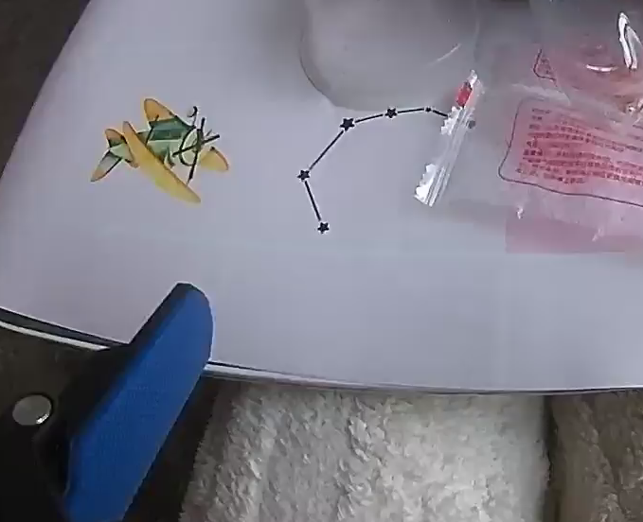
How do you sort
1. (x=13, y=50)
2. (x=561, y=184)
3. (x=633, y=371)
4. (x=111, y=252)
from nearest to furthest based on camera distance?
(x=633, y=371) < (x=561, y=184) < (x=111, y=252) < (x=13, y=50)

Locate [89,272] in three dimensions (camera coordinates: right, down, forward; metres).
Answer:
(-0.097, 0.008, 0.232)

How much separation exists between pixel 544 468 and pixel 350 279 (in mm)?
105

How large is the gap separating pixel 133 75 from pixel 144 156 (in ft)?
0.18

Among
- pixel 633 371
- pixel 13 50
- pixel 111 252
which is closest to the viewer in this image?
pixel 633 371

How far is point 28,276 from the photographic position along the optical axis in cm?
24.2

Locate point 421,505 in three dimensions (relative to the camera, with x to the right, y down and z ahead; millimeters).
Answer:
(30, 85, 188)

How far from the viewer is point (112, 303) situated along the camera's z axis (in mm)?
223

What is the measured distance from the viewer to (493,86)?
0.700ft

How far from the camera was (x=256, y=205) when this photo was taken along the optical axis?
0.22 metres

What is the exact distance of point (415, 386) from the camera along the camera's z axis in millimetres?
180

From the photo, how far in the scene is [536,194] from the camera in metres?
0.19

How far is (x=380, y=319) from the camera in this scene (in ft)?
0.63

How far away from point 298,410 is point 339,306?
43mm

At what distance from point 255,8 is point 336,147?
0.10 meters

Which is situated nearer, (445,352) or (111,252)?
(445,352)

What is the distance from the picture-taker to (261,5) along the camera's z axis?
0.27 metres

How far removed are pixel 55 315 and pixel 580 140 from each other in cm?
21.8

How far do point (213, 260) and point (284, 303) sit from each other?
0.113ft

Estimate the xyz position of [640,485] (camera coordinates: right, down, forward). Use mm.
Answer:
(103, 83, 171)

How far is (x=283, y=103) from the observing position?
0.24 metres

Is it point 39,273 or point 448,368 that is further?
point 39,273

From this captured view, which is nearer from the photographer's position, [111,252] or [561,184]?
[561,184]
